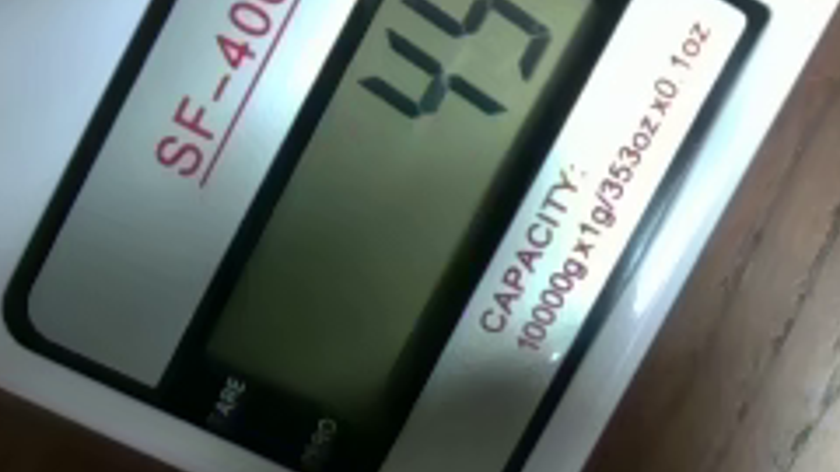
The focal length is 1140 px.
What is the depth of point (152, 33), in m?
0.113
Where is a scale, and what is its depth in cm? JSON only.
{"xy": [243, 110], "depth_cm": 11.6}
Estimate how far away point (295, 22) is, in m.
0.115
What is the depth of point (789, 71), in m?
0.126
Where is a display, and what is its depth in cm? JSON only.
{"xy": [477, 19], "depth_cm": 11.9}
